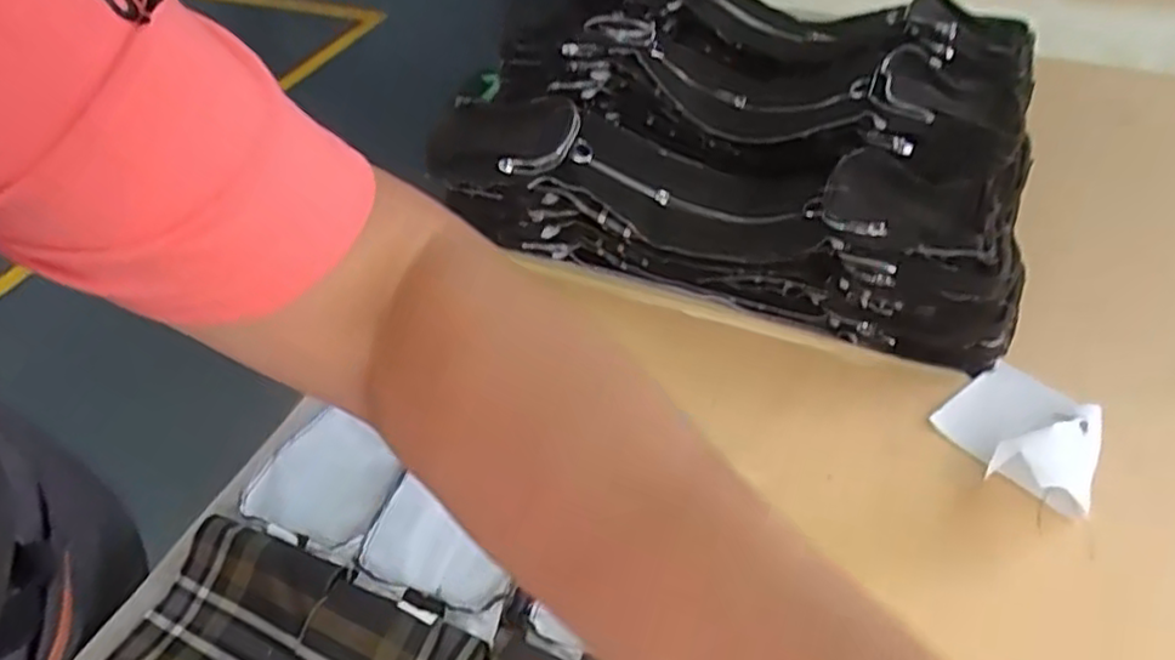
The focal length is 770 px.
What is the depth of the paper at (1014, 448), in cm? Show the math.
Opposite edges: (928, 418), (1090, 503)
Physical span ≈ 14.2 cm
Span in the image = √((1090 - 928)² + (503 - 418)²) = 183 px
Distance from the camera = focal length × physical span / span in the image = 770 × 14.2 / 183 = 59.7 cm
